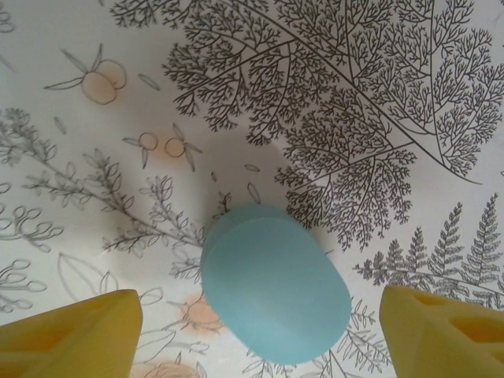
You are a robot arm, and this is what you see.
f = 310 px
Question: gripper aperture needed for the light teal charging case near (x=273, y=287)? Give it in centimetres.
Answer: 4.1 centimetres

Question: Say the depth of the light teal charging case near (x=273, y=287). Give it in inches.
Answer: 3.8 inches

